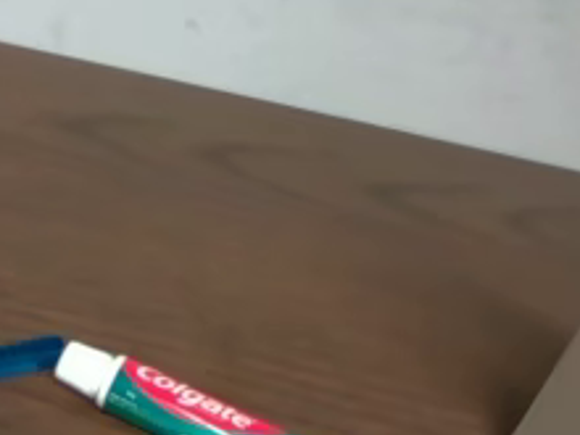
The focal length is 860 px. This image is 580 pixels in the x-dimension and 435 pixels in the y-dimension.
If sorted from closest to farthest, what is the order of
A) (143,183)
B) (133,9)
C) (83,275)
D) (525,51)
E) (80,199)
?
(83,275) < (80,199) < (143,183) < (133,9) < (525,51)

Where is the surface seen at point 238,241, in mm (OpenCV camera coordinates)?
(-29, 13, 461)

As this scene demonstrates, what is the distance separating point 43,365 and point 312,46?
0.349m

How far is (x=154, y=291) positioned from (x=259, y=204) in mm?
118

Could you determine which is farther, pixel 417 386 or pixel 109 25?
pixel 109 25

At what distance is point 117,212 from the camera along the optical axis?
17.70 inches

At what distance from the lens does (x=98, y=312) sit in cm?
37.6

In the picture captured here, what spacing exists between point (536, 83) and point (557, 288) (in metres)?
0.186

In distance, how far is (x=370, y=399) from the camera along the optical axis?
0.384 meters

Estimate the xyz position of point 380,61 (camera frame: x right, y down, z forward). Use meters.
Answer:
(0.062, -0.110, 0.622)

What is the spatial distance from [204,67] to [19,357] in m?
0.330

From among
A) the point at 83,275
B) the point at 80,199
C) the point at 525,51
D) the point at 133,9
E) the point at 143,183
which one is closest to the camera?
the point at 83,275

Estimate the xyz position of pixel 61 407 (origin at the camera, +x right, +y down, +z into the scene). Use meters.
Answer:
(-0.089, 0.073, 0.322)

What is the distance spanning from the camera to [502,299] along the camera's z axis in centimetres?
49.2

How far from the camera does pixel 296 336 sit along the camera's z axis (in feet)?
1.334

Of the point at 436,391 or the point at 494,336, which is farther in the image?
the point at 494,336

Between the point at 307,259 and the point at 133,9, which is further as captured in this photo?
the point at 133,9

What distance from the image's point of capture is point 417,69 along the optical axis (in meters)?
0.627

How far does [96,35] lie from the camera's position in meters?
0.591

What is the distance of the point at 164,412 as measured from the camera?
31.6 centimetres

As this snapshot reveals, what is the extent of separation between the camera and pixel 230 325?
398 millimetres

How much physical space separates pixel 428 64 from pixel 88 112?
24.6 cm

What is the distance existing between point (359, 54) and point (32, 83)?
0.229m
